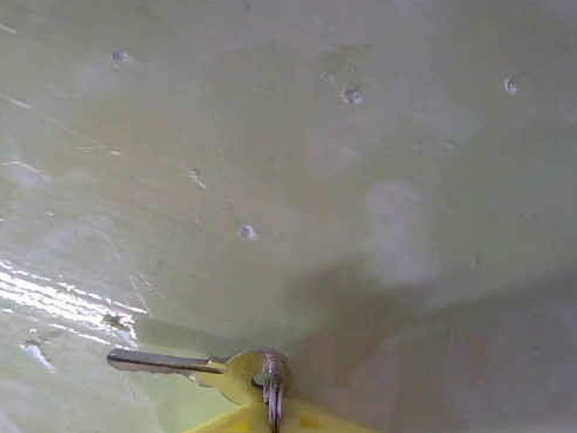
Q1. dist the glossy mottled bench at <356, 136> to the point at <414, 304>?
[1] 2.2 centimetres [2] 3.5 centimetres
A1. 2

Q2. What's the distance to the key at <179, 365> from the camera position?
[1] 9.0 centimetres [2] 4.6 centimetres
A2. 1

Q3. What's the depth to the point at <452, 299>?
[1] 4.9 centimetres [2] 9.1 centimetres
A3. 2

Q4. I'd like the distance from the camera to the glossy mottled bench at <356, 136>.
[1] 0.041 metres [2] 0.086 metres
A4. 2

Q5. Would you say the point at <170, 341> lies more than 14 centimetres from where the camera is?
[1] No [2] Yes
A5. 1

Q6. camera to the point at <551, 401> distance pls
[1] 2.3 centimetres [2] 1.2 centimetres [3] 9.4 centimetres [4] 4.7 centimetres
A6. 3

